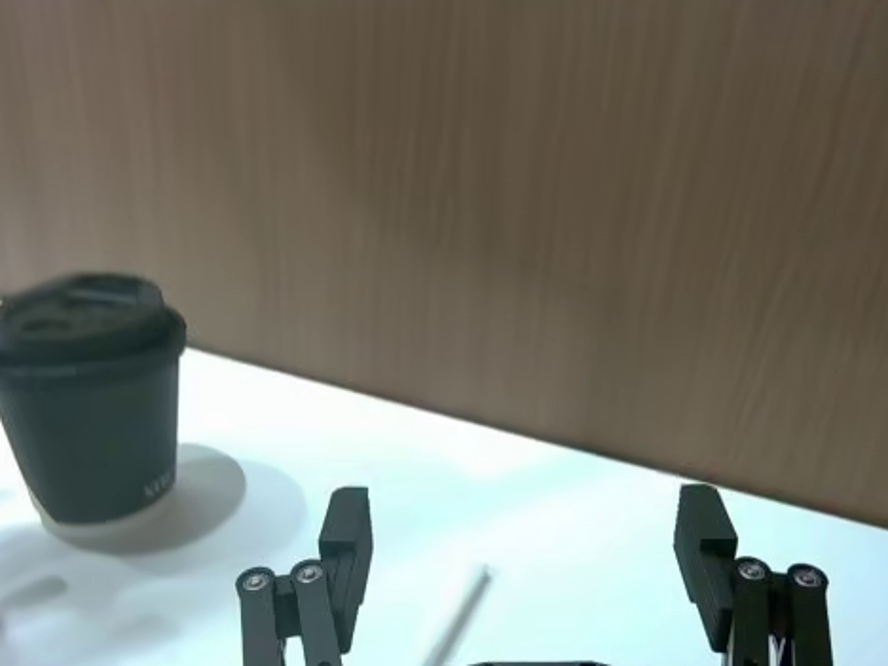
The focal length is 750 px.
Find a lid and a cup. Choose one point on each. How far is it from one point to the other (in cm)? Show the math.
Lid: pixel (80, 317), depth ~ 32.2 cm
Cup: pixel (76, 355), depth ~ 30.3 cm
Offset in the image plane ~ 1.8 cm
Depth offset = 32.2 - 30.3 = 1.9 cm
Total distance = sqrt(offset in the image plane**2 + depth offset**2) = sqrt(1.8**2 + 1.9**2) = 2.6 cm
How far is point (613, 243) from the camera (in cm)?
40.7
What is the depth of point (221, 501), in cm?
38.6
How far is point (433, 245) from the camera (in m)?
0.446
